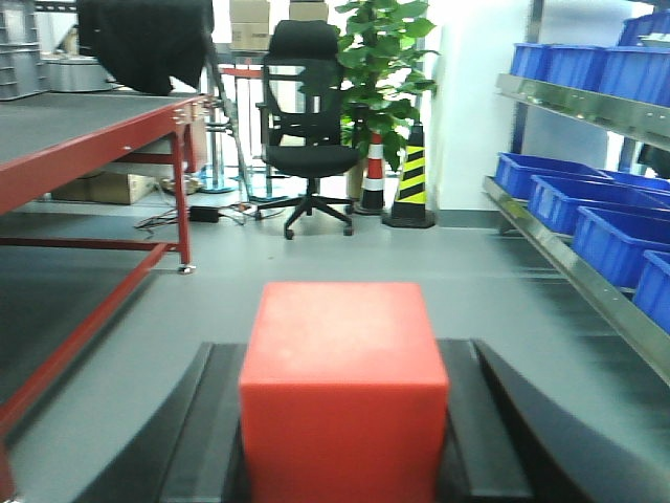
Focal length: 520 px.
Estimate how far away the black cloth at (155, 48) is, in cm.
234.0
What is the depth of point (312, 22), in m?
3.048
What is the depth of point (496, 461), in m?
0.075
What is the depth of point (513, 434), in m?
0.080
